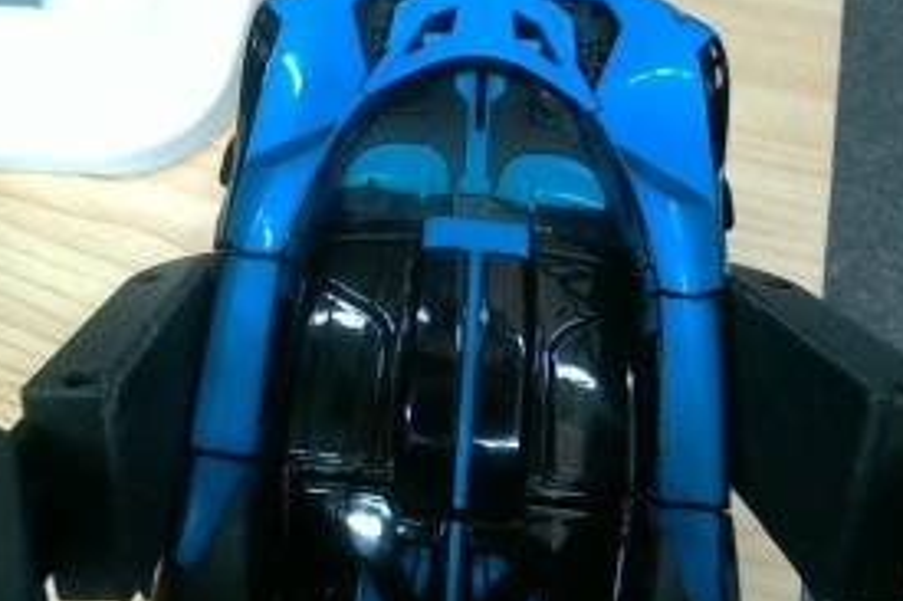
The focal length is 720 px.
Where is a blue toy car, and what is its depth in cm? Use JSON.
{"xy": [454, 494], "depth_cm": 7.8}
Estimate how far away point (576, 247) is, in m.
0.088
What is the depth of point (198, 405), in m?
0.082
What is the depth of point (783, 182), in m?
0.231
